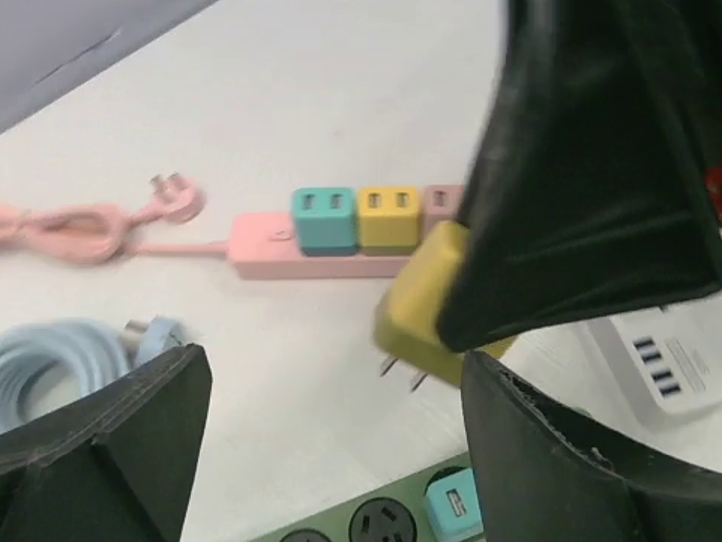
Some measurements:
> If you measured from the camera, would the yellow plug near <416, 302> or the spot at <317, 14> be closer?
yellow plug near <416, 302>
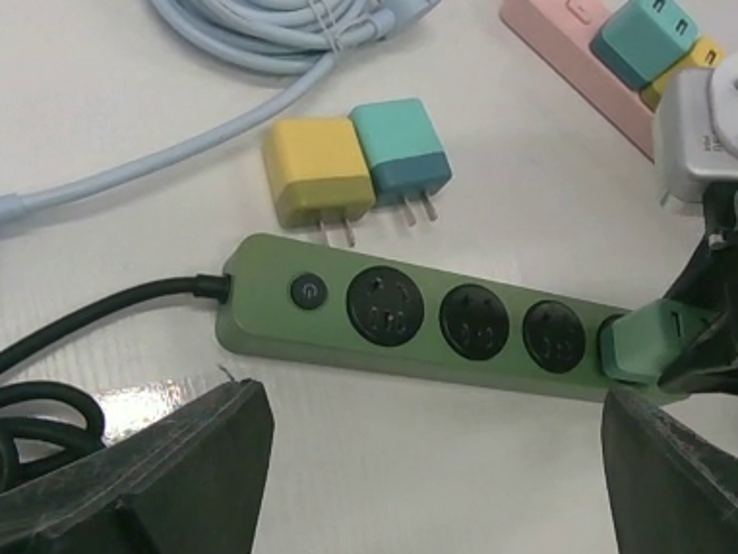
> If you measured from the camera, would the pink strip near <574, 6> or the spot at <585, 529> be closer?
spot at <585, 529>
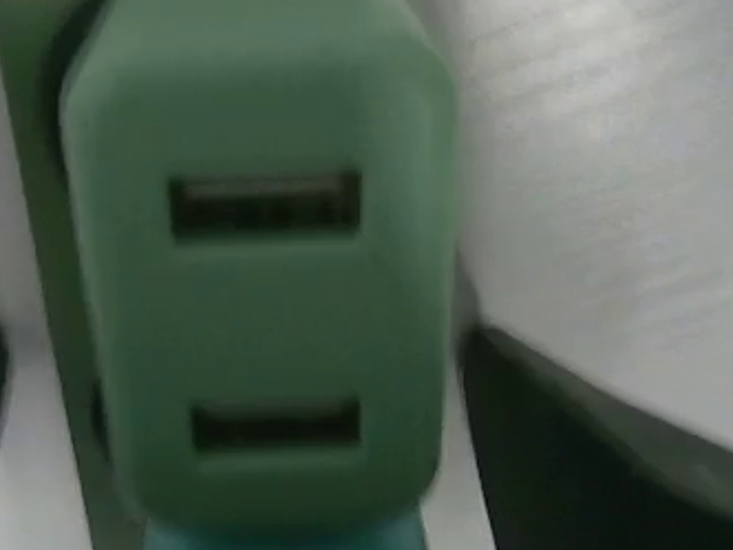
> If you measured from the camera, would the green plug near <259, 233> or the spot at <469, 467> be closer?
green plug near <259, 233>
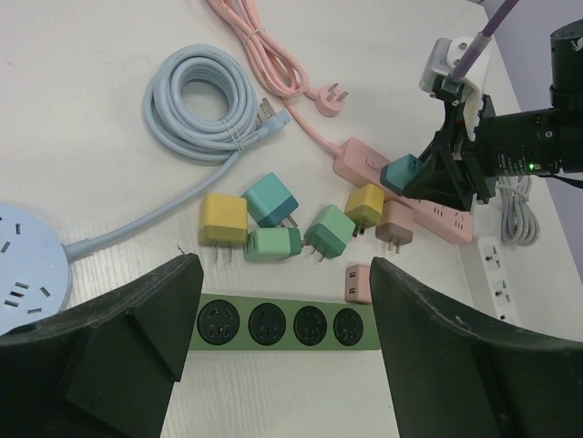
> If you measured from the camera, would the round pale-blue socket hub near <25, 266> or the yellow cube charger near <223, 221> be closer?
round pale-blue socket hub
